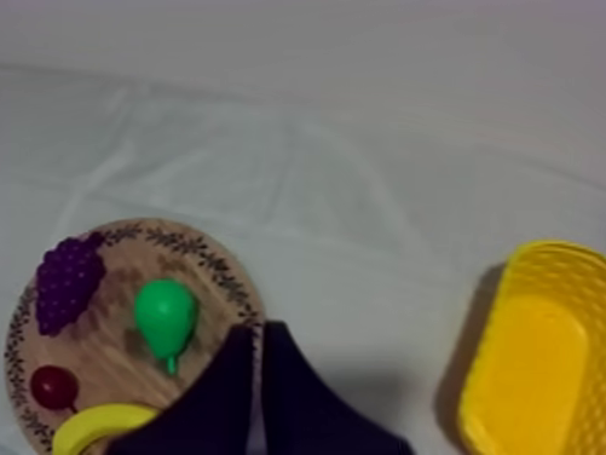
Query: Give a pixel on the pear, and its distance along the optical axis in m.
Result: [167, 316], 0.419 m
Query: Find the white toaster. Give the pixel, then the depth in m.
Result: Not in this picture.
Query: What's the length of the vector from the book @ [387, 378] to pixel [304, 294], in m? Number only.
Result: Not visible.
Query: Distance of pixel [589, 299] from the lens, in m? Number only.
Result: 0.424
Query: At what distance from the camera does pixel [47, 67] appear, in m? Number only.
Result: 0.669
